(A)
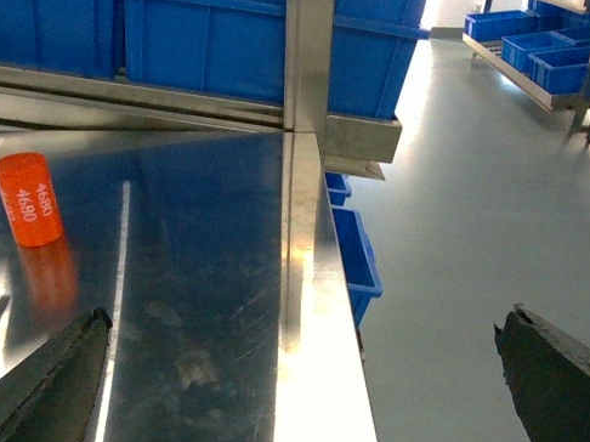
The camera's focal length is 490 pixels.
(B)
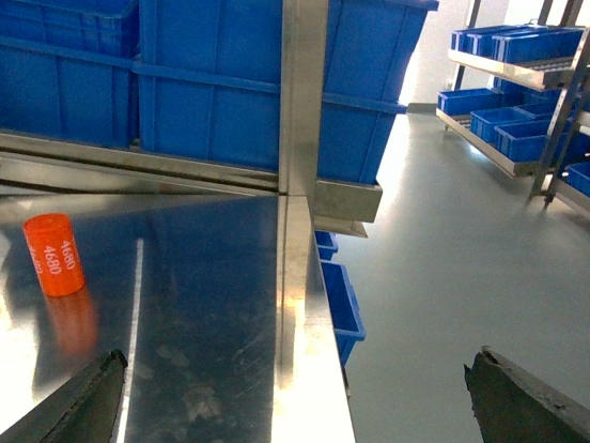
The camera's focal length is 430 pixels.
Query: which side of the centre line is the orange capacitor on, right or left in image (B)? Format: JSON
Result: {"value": "left"}
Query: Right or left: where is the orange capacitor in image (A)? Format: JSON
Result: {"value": "left"}
